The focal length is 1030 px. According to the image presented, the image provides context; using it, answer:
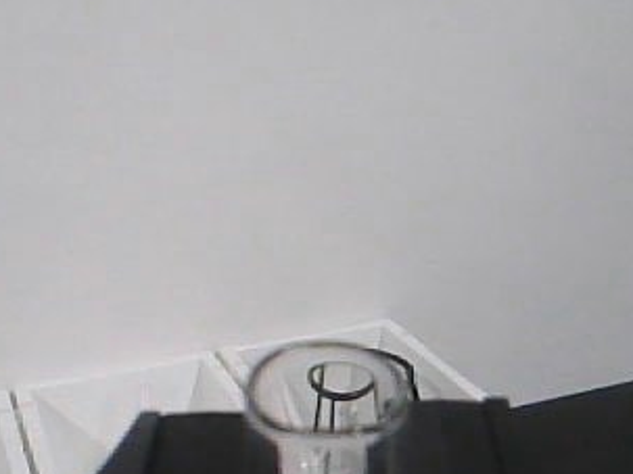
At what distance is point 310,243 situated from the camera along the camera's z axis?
83.2cm

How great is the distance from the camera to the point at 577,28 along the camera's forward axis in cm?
87.5

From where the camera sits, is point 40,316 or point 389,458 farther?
point 40,316

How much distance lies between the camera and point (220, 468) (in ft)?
0.334

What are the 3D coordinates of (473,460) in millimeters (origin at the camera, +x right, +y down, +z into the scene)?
(15, 22, 100)

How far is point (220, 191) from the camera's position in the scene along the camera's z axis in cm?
78.9

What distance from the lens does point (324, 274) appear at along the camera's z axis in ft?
2.775

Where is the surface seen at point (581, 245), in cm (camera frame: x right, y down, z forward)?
(24.2, 0.8, 94.2)

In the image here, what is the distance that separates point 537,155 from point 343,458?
81.8 centimetres

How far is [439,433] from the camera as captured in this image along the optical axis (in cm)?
10.3

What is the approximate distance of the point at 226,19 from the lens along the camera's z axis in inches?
29.70

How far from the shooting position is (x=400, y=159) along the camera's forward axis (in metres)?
0.844

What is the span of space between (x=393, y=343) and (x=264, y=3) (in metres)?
0.293

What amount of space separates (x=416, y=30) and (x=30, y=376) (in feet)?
1.311

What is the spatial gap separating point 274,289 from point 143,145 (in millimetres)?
163

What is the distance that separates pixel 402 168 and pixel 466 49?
110mm

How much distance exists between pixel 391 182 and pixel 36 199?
284 millimetres

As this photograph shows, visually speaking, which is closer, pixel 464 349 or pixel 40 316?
pixel 40 316

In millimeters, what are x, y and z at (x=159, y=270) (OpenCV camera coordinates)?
(-120, 26, 789)

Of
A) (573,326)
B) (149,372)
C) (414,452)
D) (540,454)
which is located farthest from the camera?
(573,326)

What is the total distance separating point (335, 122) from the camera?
2.661 ft

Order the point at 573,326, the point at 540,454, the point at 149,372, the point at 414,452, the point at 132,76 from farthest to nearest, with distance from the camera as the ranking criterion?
1. the point at 573,326
2. the point at 540,454
3. the point at 149,372
4. the point at 132,76
5. the point at 414,452

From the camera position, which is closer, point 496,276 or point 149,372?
point 149,372
